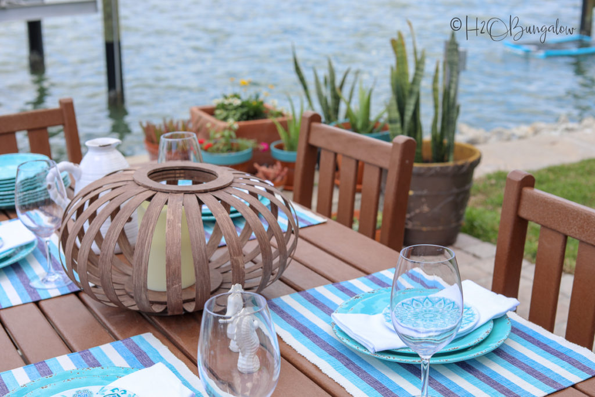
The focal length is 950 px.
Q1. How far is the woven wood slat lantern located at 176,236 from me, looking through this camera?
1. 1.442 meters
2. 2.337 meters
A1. 1

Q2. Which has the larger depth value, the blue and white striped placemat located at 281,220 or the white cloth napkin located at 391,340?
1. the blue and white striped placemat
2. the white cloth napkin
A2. 1

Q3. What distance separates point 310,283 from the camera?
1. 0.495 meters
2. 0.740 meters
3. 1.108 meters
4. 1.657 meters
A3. 4

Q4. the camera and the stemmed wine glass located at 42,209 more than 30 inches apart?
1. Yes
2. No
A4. 1

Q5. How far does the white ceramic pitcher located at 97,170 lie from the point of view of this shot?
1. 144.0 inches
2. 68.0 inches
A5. 2

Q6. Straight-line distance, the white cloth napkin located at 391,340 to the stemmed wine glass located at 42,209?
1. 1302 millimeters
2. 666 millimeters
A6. 2

